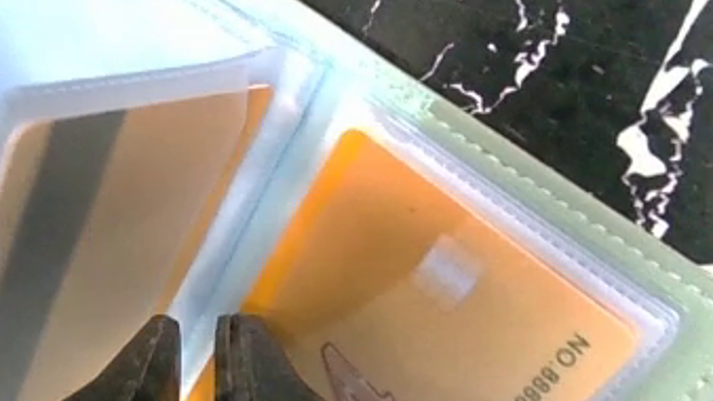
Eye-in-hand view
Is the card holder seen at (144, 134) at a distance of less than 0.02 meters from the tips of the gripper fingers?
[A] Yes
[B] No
[B]
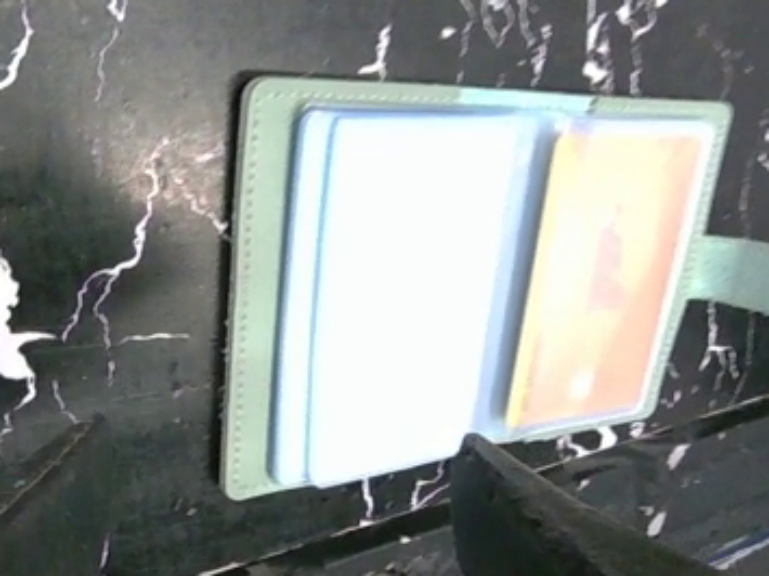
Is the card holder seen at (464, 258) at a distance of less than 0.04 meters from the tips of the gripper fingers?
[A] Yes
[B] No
[B]
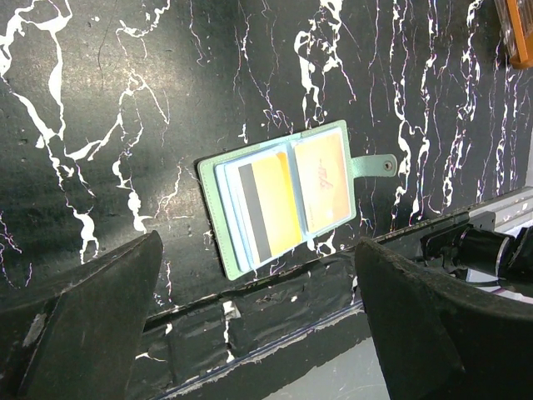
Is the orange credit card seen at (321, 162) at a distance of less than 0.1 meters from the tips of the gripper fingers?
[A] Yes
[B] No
[B]
